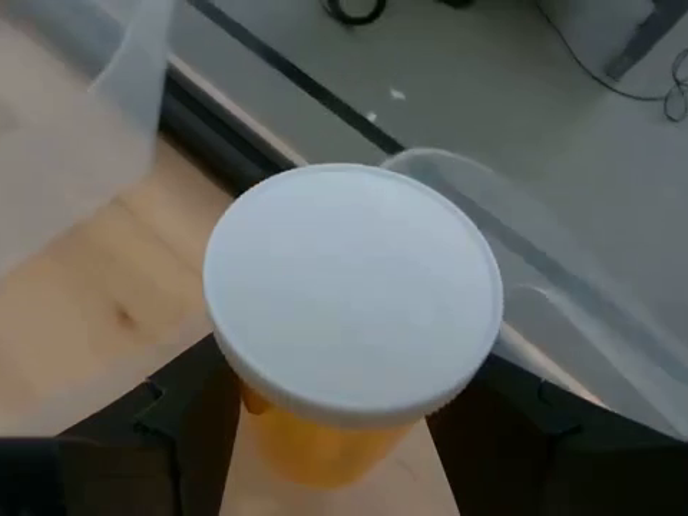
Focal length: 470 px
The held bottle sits 6.6 centimeters from the camera.
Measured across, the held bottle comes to 4.4 centimeters.
